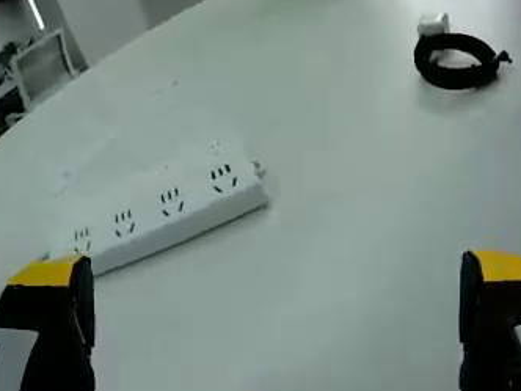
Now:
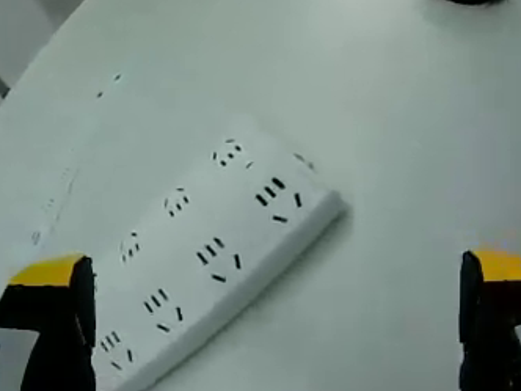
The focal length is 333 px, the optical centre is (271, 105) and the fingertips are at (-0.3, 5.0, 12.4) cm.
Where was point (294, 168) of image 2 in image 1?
[245, 166]
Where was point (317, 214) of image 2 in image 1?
[243, 196]
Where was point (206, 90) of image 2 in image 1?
[226, 110]
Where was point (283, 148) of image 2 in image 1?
[245, 153]
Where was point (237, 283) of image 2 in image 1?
[176, 220]
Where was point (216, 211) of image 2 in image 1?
[186, 173]
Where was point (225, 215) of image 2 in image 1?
[188, 177]
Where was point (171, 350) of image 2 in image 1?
[115, 252]
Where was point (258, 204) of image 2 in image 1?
[209, 177]
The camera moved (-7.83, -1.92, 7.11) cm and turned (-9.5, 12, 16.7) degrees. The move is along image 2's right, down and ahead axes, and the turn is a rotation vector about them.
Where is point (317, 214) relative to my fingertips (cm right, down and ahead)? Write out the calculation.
In image 1: (243, 196)
Lens distortion: small
Without the rotation = (243, 196) rotated by (9.5, -12, -16.7) degrees = (193, 156)
Disparity in x = 193 - 317 = -124 px
Pixels from centre = 193 - 271 = -78 px
Depth = (focal length * move right - pixels from centre * move ahead) / disparity = (333 * (-7.83) - (-78) * 7.11) / (-124) = (-2607.39 - (-554.58)) / (-124) = -2052.81 / (-124) = 16.6 cm
Right of the camera ~ 2.4 cm
Down from the camera ~ 5.6 cm
Offset = (right, down, depth) - fingertips = (2.4, 5.6, 16.6) - (-0.3, 5.0, 12.4) = (2.7, 0.6, 4.2) cm
Between the fingers? no
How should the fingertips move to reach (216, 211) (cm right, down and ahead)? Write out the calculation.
In image 1: (186, 173)
Lens distortion: small
Without the rotation = (186, 173) rotated by (9.5, -12, -16.7) degrees = (128, 153)
Disparity in x = 128 - 216 = -88 px
Pixels from centre = 128 - 271 = -143 px
Depth = (focal length * move right - pixels from centre * move ahead) / disparity = (333 * (-7.83) - (-143) * 7.11) / (-88) = (-2607.39 - (-1016.73)) / (-88) = -1590.66 / (-88) = 18.1 cm
Right of the camera ~ -3.1 cm
Down from the camera ~ 6.0 cm
Offset = (right, down, depth) - fingertips = (-3.1, 6.0, 18.1) - (-0.3, 5.0, 12.4) = (-2.8, 1.0, 5.7) cm
Between the fingers? no
